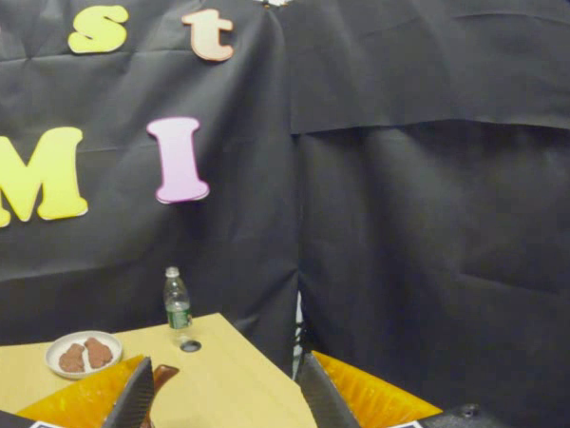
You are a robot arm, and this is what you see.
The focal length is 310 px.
Measured from the camera, the point at x=454, y=365 is 68.2 cm away.
The range from the camera to the point at x=235, y=111 is 101.0 cm.
From the pale wooden counter seen at x=231, y=426 to the point at x=111, y=281 it is 59.5 cm.
Looking through the camera, the point at x=117, y=58 is about 78.2 cm away.
Looking through the camera, the pale wooden counter seen at x=231, y=426 is about 38.0 cm away.
Measured point to point, the point at x=117, y=58 and the point at x=454, y=365 are 148.7 cm apart.
Looking through the camera, the point at x=295, y=207 is about 113.0 cm away.
